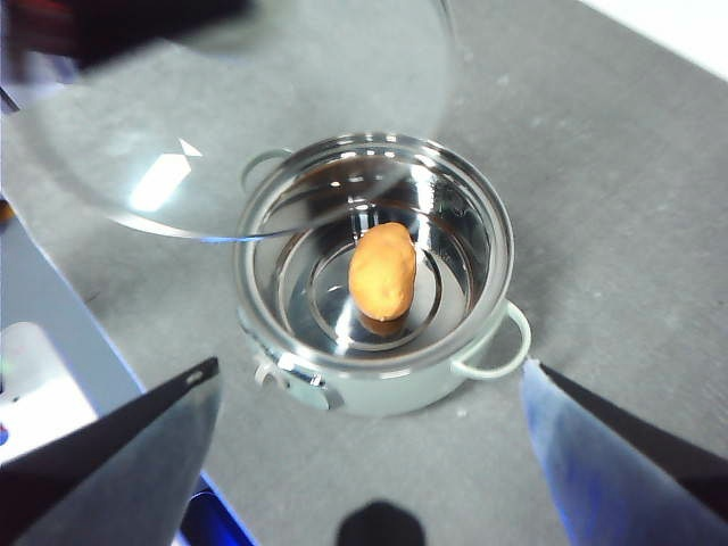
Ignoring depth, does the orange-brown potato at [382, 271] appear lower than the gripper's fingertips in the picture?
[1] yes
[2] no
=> 2
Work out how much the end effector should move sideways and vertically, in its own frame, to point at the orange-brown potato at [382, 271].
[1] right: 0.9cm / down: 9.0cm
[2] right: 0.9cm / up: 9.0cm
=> 1
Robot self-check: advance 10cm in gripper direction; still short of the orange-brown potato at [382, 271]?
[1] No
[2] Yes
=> 2
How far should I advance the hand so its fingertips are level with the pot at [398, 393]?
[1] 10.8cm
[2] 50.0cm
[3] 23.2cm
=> 3
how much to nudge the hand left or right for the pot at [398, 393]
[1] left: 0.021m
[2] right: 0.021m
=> 2
